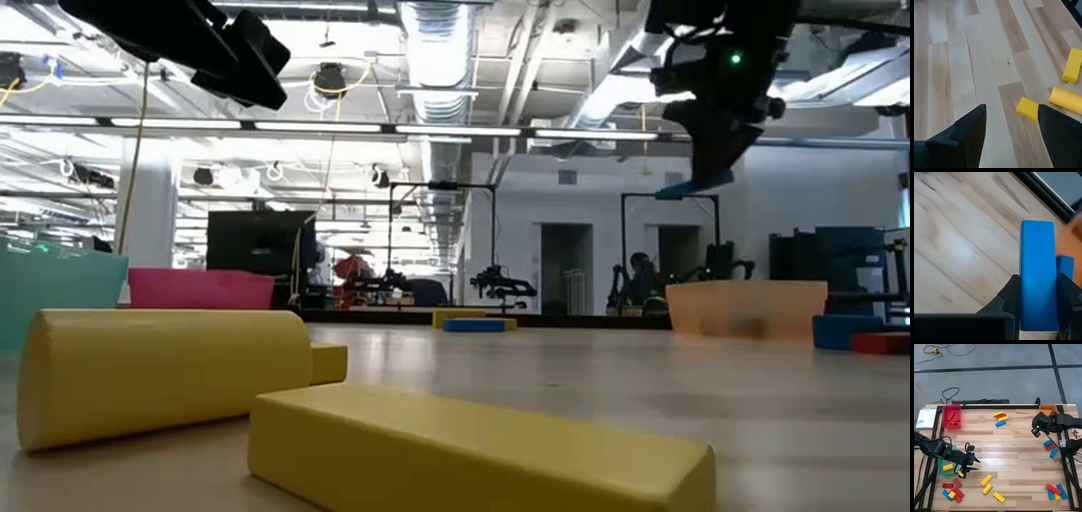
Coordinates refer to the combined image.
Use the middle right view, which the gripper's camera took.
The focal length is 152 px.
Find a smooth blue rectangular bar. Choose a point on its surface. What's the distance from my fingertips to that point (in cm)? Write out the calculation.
Where the fingertips would meet: pixel (1030, 282), depth ≈ 10.9 cm
Smooth blue rectangular bar: pixel (1038, 274), depth ≈ 9.7 cm
Ahead = object depth − fingertip depth = 9.7 − 10.9 = -1.2 cm
Right of the fingertips ≈ 0.4 cm
Down from the fingertips ≈ -0.7 cm
Distance = √(ahead² + right² + down²) = √((-1.2)² + 0.4² + (-0.7)²) = 1.4 cm
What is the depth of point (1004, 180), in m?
0.32
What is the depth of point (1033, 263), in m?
0.10
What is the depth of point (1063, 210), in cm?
33.1
